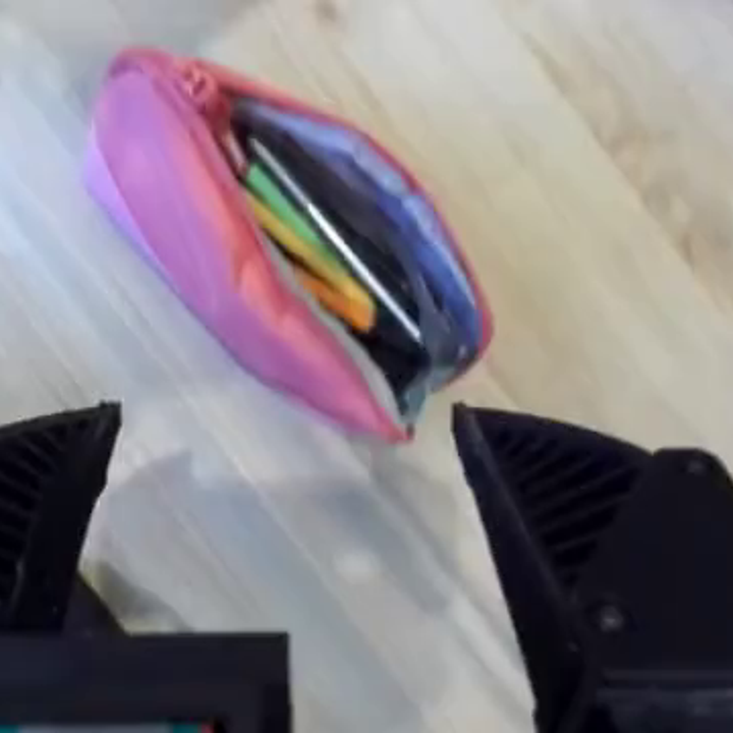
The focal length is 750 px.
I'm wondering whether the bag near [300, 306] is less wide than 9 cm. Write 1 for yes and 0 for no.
0
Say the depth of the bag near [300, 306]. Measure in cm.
33.5
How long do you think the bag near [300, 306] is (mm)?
224
